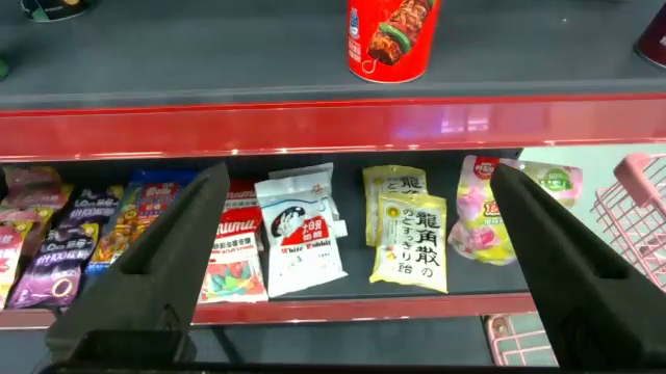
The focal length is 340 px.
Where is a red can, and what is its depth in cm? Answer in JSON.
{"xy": [391, 24], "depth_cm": 22.8}
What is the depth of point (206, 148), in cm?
26.5
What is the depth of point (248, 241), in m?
0.609
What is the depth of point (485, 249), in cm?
59.6
